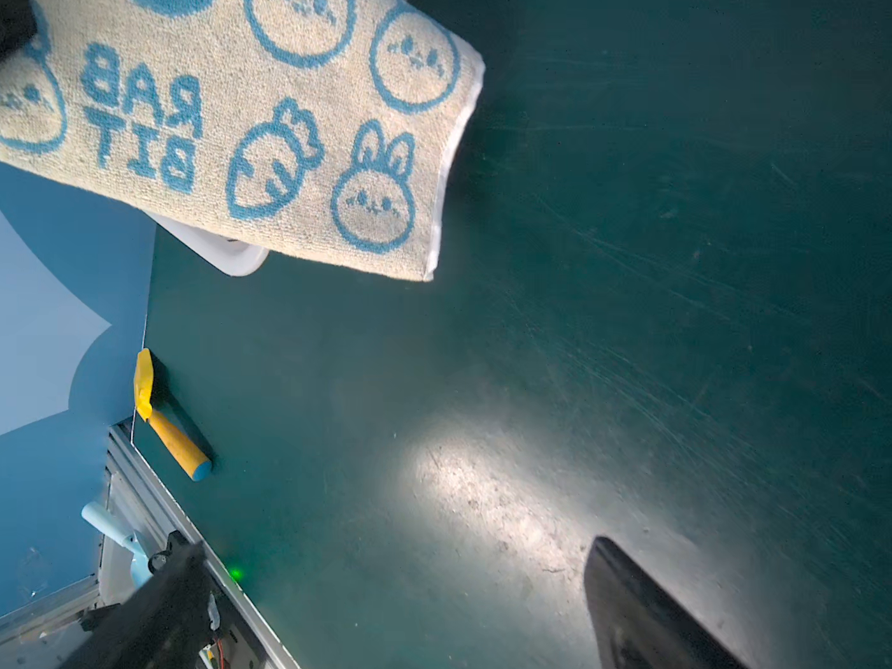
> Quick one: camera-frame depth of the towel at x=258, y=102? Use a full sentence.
In camera coordinates, the towel has a depth of 20.6 centimeters.
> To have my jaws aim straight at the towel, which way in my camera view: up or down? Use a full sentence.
From the wrist cam's viewpoint, getting the tool on the towel means going up.
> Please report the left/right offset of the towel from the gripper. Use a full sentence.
The side offset from the fingertips to the towel works out to 5.9 centimeters left.
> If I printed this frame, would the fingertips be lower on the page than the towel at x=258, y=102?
Yes.
